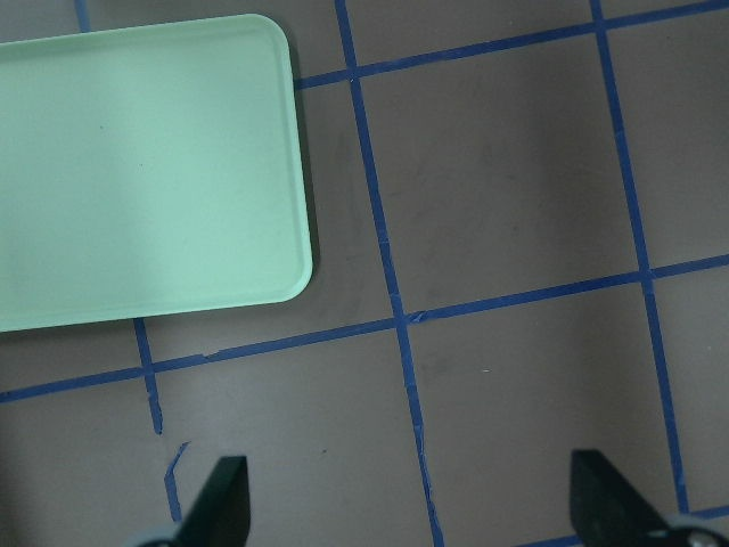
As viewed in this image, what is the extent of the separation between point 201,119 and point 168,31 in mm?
85

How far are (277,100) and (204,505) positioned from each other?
0.434 metres

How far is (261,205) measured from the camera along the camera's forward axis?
0.496 m

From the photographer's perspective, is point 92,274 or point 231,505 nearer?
point 231,505

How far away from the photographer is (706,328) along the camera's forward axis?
502mm

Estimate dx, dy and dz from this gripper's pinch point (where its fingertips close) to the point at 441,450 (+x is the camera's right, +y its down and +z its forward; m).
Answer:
(0.060, 0.109, 0.344)

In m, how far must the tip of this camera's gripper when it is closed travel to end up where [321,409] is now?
0.353

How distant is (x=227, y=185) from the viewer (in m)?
0.496

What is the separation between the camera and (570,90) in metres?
0.495

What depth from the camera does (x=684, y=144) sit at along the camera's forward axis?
0.496 m

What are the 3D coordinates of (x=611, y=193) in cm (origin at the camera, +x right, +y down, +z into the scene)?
(23.1, -7.7, 49.8)

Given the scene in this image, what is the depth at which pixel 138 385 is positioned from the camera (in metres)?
0.501

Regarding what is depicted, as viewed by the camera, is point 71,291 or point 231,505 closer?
point 231,505

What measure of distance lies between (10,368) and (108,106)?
0.265 metres

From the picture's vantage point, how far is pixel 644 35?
0.493m

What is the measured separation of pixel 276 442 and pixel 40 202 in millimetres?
317

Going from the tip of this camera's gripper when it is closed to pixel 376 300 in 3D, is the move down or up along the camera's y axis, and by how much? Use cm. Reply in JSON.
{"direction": "up", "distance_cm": 3.4}

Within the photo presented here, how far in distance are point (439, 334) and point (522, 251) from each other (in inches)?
4.37

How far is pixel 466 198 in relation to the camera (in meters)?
0.498

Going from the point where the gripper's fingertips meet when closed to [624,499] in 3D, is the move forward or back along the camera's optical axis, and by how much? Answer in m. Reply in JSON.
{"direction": "back", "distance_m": 0.042}

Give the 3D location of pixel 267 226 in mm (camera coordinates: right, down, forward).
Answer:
(-93, -46, 496)

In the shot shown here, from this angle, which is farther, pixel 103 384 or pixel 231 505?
pixel 103 384

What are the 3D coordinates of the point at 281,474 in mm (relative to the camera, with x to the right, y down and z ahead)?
(-80, 190, 504)

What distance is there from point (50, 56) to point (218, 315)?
287 millimetres

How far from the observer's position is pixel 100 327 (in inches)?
19.64
